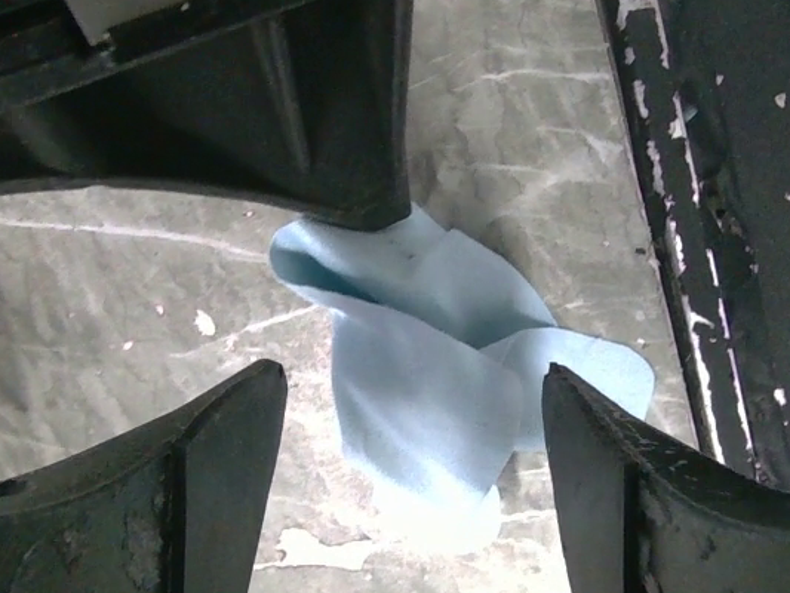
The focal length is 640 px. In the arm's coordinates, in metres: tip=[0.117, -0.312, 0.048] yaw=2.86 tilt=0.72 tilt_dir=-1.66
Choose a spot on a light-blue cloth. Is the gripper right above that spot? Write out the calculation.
Light-blue cloth: pixel (449, 338)
Going straight down, the gripper lands at: (434, 342)
Gap right in the picture ≈ 0.004 m
Gap up in the picture ≈ 0.000 m
Picture right, in the arm's axes = (cos(yaw), sin(yaw)) = (cos(2.86), sin(2.86)) = (-0.961, 0.278)
Picture up, in the arm's axes = (-sin(yaw), cos(yaw)) = (-0.278, -0.961)
Move = gap right × picture right + gap up × picture up = 0.004 × (-0.961, 0.278) + 0.000 × (-0.278, -0.961) = (-0.004, 0.001) m
Target = tip + move = (0.117, -0.312) + (-0.004, 0.001) = (0.113, -0.311) m
Distance to move = √((-0.004)² + 0.001²) = 0.004 m
Lined up (within 0.02 m)? 0.004 < 0.02, so yes
